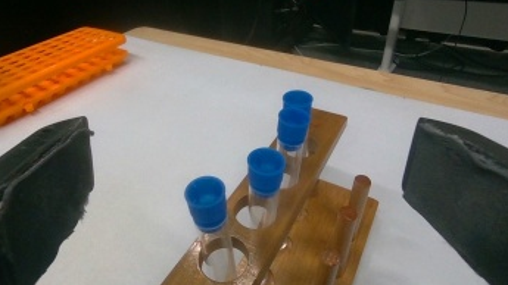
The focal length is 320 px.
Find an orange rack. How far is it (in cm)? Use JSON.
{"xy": [39, 72], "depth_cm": 43.6}
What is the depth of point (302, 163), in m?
0.190
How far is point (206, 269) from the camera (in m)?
0.141
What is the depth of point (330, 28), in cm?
187.0
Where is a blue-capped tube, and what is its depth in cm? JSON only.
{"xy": [265, 159], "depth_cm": 14.2}
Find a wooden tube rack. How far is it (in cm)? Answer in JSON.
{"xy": [320, 199], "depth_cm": 25.3}
